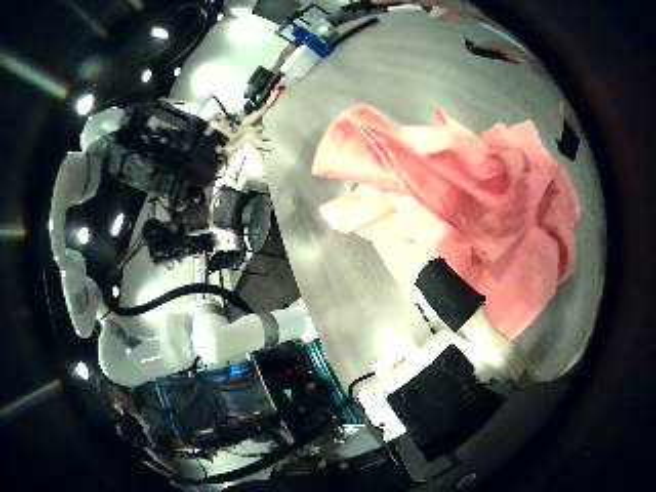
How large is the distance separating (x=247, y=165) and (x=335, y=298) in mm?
2185

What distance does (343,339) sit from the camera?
262 millimetres

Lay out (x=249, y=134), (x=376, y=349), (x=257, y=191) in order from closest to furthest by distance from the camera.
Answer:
(x=249, y=134) → (x=376, y=349) → (x=257, y=191)

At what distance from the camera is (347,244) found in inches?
11.03

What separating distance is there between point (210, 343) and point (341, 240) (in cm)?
34.8

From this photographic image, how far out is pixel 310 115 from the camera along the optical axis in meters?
0.415

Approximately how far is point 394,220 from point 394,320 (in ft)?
0.514

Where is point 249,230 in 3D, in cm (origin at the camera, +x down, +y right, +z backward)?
(-12.2, -77.5, -154.1)

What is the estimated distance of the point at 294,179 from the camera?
1.401 feet

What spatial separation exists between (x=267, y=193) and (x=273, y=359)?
148.9 cm

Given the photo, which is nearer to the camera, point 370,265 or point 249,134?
point 249,134

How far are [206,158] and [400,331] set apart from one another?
336 mm

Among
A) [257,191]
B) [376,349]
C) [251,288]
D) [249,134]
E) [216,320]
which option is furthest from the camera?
[251,288]

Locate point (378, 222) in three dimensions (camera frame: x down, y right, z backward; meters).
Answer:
(-0.020, 0.058, -0.153)

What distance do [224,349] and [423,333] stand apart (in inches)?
14.71

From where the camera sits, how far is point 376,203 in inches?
5.95

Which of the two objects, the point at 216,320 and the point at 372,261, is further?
the point at 216,320

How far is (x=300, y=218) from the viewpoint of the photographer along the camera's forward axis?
15.21 inches

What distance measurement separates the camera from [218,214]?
4.483ft

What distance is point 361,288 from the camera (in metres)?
0.251

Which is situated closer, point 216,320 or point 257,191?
point 216,320

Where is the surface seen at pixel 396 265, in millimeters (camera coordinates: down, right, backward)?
(28, 90, -174)

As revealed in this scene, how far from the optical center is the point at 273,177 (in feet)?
1.735
